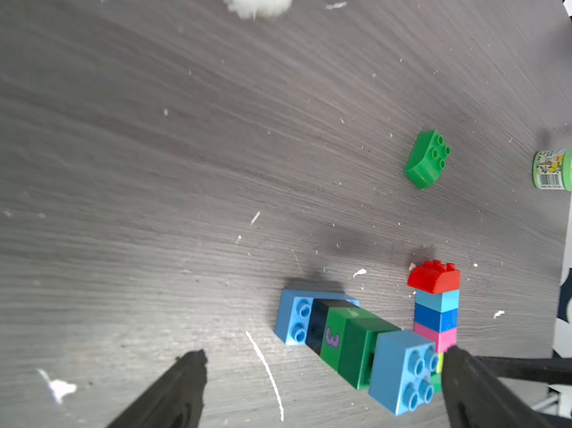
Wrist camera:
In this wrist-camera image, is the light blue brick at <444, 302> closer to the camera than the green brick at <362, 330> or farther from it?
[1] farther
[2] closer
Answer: [1] farther
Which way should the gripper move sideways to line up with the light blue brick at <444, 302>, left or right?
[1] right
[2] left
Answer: [1] right
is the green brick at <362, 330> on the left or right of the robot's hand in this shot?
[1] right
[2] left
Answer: [1] right
